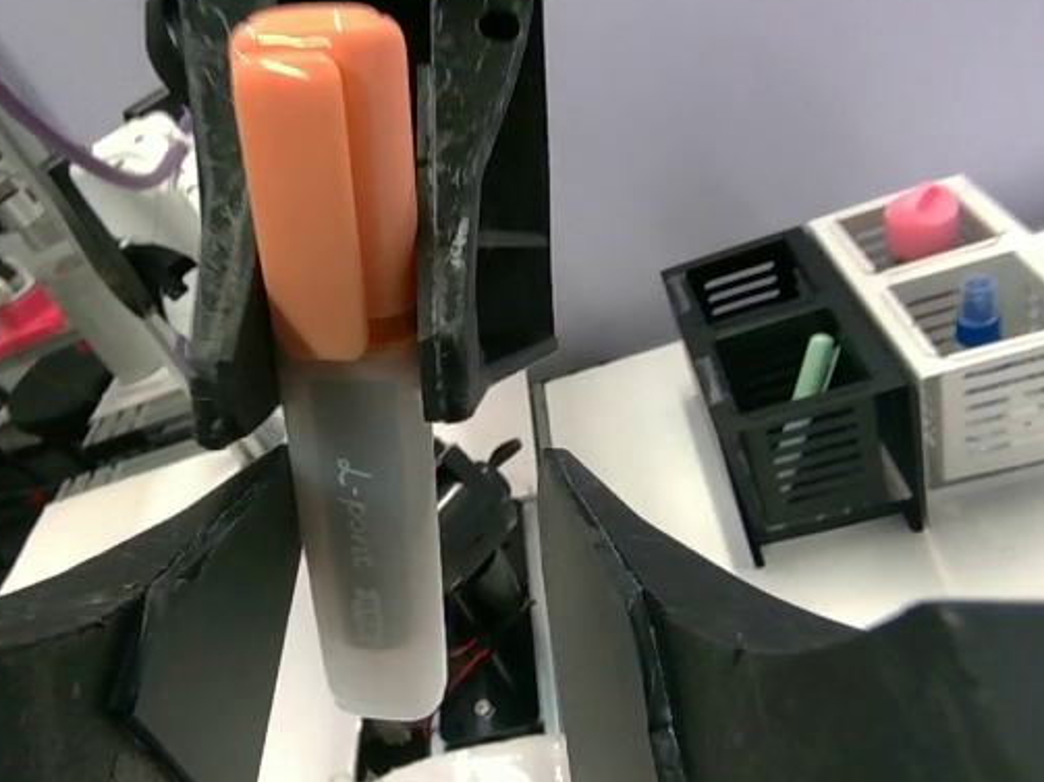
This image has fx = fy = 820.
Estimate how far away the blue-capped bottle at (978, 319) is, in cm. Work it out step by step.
Physical span ≈ 4.0 cm
Edge pixels: (978, 276), (978, 345)
Apparent span = 345 - 276 = 69 px
Distance from the camera = focal length * physical span / apparent span = 820 * 4.0 / 69 = 47.5 cm
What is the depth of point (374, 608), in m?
0.14
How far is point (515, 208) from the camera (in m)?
0.17
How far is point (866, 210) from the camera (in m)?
0.58
